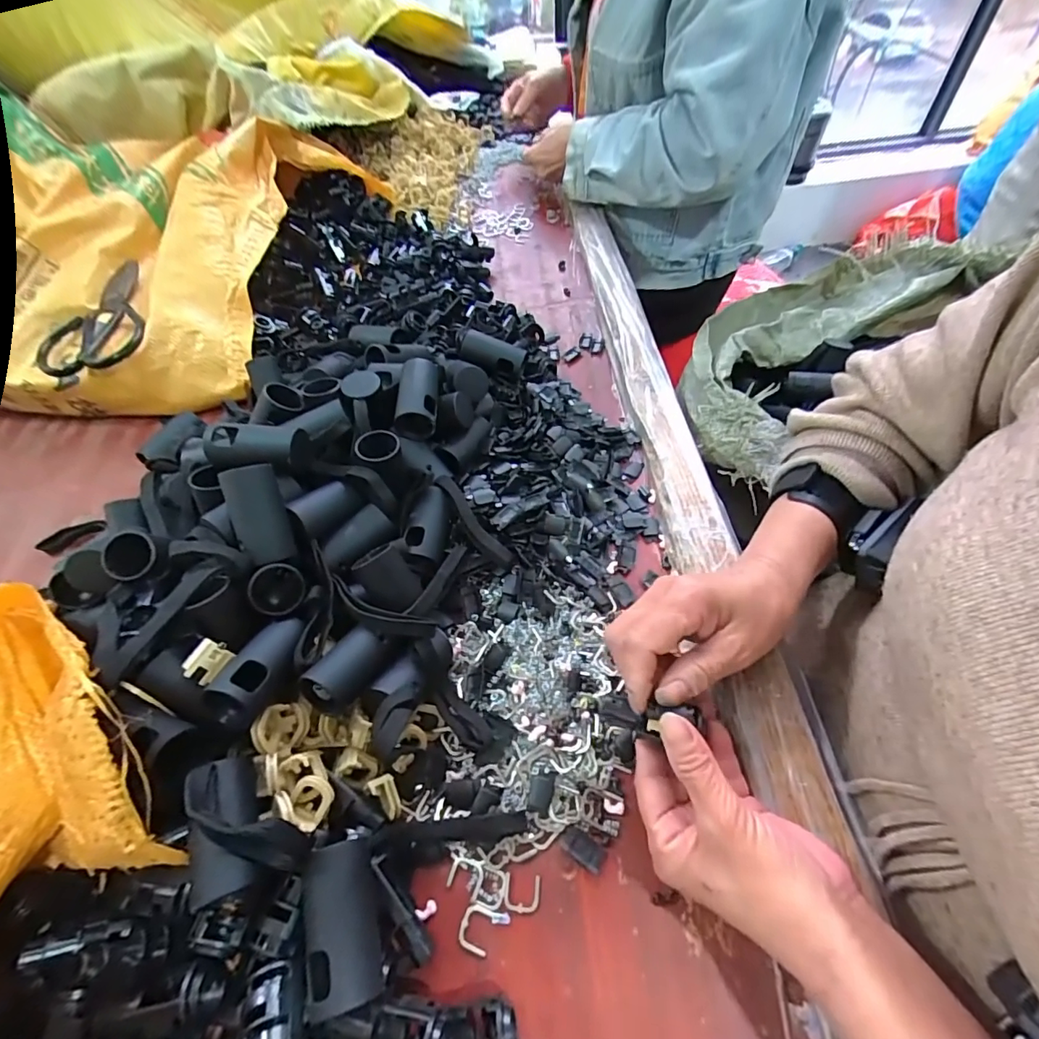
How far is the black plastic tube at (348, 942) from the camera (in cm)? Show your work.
Opposite edges: (340, 841), (345, 1013)
Physical span parallel to the image plane ~ 8.0 cm
Span in the image = sqrt((345 - 340)**2 + (1013 - 841)**2) = 172 px
Focal length ~ 500 px
Distance from the camera = focal length * physical span / span in the image = 500 * 8.0 / 172 = 23.3 cm
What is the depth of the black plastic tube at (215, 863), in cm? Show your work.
Opposite edges: (218, 759), (224, 898)
Physical span parallel to the image plane ~ 7.0 cm
Span in the image = sqrt((224 - 218)**2 + (898 - 759)**2) = 139 px
Distance from the camera = focal length * physical span / span in the image = 500 * 7.0 / 139 = 25.2 cm
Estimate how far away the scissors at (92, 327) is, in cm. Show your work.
Opposite edges: (36, 365), (139, 266)
Physical span parallel to the image plane ~ 15.5 cm
Span in the image = sqrt((139 - 36)**2 + (365 - 266)**2) = 143 px
Distance from the camera = focal length * physical span / span in the image = 500 * 15.5 / 143 = 54.2 cm
